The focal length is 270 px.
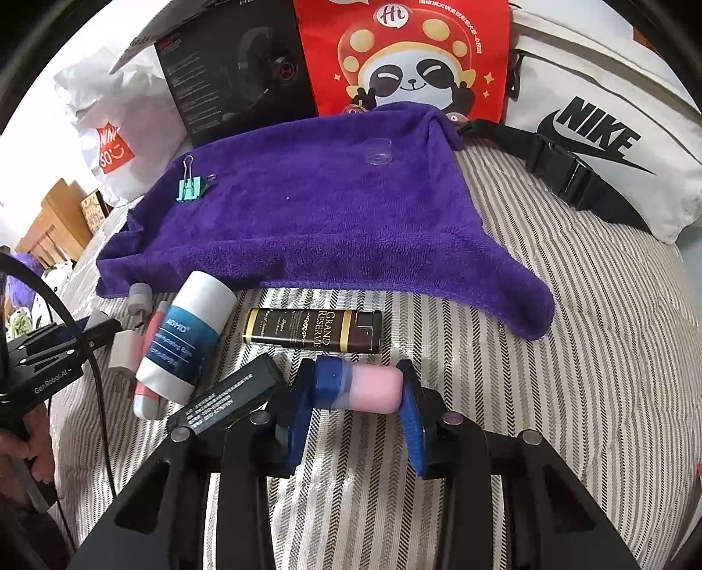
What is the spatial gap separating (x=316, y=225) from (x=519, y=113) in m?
0.274

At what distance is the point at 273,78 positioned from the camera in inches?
9.48

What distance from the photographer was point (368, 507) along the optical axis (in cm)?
9.5

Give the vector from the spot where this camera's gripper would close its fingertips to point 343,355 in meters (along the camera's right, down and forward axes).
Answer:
(-0.008, -0.007, 0.008)

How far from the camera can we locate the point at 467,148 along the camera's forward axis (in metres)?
0.248

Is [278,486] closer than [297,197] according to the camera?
Yes

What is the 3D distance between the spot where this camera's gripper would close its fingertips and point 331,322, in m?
0.029

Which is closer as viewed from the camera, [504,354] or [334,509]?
[334,509]

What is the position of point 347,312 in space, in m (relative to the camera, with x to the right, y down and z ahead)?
(-0.005, 0.008, 0.141)

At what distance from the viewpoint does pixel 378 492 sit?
9.9 cm

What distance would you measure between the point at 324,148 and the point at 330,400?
26.5 centimetres

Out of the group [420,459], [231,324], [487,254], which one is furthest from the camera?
[231,324]

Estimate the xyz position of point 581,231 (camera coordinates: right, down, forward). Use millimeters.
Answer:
(194, -57, 167)

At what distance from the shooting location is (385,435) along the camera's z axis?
0.373 ft

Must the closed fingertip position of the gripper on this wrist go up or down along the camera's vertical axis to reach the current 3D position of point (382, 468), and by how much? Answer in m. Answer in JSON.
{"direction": "down", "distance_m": 0.041}

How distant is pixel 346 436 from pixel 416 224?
0.140 meters

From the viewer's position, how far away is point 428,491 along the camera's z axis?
9.5 cm

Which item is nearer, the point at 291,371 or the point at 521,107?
the point at 291,371

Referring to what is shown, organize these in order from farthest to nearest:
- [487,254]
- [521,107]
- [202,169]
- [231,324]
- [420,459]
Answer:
[202,169], [521,107], [231,324], [487,254], [420,459]

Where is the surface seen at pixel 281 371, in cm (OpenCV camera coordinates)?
(-4.1, 4.0, 13.8)

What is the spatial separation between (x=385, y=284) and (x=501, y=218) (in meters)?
0.116

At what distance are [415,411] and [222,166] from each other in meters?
0.344

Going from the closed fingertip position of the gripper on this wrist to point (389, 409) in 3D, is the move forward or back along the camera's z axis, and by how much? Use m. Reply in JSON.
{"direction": "back", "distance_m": 0.034}

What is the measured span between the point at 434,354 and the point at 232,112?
0.384 meters

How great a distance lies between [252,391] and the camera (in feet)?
0.408

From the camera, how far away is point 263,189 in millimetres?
234

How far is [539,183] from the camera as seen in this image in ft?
0.678
